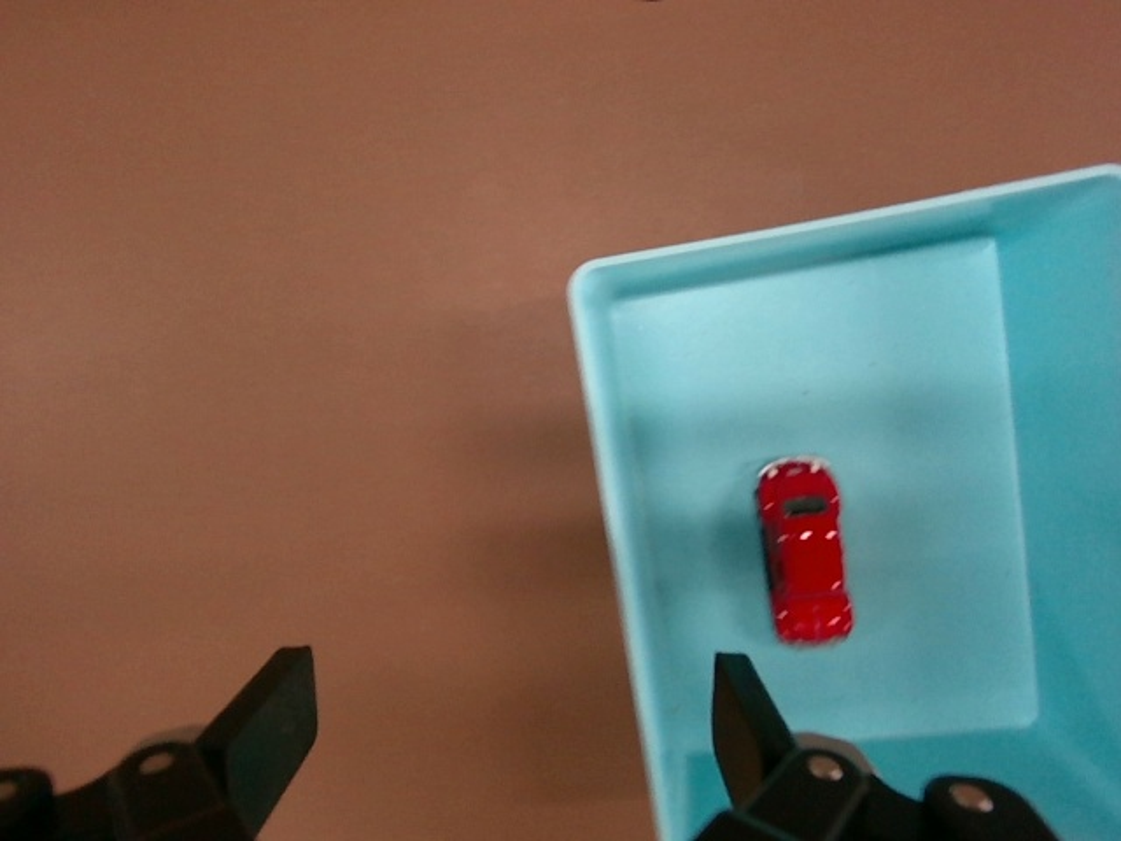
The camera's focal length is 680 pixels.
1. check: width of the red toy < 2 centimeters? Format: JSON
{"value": false}
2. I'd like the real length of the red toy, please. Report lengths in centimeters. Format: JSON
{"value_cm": 10.6}
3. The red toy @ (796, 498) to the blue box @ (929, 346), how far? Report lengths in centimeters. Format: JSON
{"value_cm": 11.9}
